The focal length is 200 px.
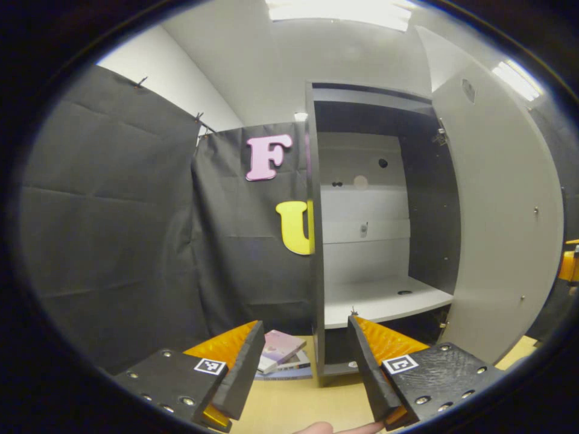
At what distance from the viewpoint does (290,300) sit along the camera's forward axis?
103.5cm

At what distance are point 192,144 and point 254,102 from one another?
1.916 meters

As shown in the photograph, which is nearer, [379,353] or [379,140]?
[379,353]

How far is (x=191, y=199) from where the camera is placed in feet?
3.818

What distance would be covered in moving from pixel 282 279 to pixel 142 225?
0.859 m

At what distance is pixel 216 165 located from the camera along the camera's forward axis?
1213 millimetres

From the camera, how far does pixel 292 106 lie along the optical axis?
259.8 cm

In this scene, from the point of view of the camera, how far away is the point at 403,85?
1687mm

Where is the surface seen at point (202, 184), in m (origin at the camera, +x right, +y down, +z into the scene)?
(-0.570, -0.238, 1.152)

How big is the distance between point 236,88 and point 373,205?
8.901ft

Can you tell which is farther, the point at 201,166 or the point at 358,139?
the point at 201,166

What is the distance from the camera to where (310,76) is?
189.9 cm

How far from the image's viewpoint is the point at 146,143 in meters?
0.816

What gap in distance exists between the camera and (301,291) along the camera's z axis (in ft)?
3.406

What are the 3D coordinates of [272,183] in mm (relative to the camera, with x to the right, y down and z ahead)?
(-108, -234, 1170)

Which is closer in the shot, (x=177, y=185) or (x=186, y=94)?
(x=177, y=185)

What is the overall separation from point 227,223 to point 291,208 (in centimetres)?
40.2

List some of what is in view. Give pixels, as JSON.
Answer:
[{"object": "light wooden tabletop", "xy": [301, 404]}]
